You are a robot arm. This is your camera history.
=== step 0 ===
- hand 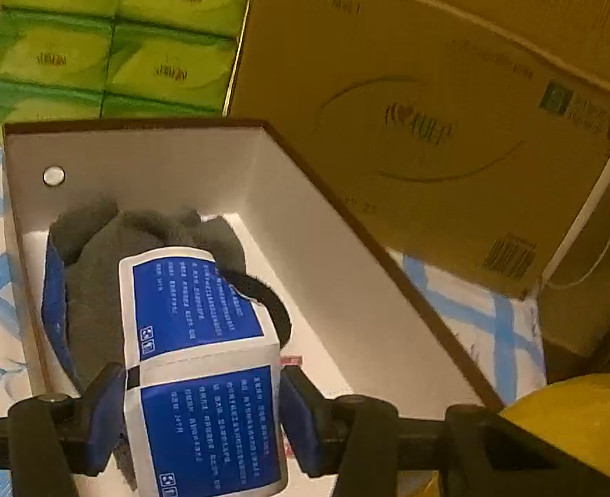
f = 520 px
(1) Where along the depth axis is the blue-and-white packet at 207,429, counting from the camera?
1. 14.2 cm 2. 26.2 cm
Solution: 1. 14.2 cm
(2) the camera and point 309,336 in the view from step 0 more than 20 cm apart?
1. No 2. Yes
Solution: 2. Yes
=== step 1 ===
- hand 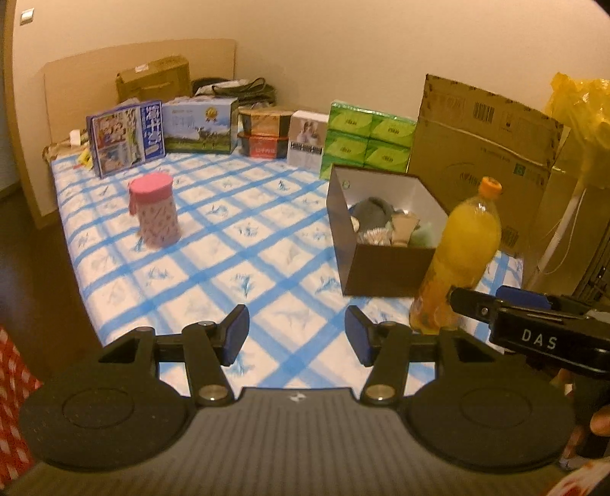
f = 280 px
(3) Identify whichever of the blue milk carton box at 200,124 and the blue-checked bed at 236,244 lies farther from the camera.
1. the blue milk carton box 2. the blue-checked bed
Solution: 1. the blue milk carton box
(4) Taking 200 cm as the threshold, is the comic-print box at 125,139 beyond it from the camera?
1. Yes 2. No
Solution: 2. No
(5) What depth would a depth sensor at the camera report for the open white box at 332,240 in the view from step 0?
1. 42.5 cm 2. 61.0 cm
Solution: 1. 42.5 cm
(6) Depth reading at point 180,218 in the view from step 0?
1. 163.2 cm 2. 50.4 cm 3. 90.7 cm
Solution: 2. 50.4 cm
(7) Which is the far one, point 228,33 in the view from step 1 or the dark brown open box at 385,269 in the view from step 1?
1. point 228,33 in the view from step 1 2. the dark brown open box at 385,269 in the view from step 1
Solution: 1. point 228,33 in the view from step 1
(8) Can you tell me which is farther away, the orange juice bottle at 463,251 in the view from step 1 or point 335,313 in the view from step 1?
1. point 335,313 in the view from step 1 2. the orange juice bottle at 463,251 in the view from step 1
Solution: 1. point 335,313 in the view from step 1
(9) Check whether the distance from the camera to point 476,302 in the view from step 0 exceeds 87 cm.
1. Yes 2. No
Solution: 2. No
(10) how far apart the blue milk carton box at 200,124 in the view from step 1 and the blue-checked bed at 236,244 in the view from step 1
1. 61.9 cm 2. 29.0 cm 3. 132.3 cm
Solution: 1. 61.9 cm
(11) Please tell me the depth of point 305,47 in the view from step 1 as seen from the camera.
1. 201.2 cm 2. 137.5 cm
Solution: 2. 137.5 cm
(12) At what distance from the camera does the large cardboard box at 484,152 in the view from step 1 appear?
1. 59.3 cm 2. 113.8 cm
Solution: 1. 59.3 cm
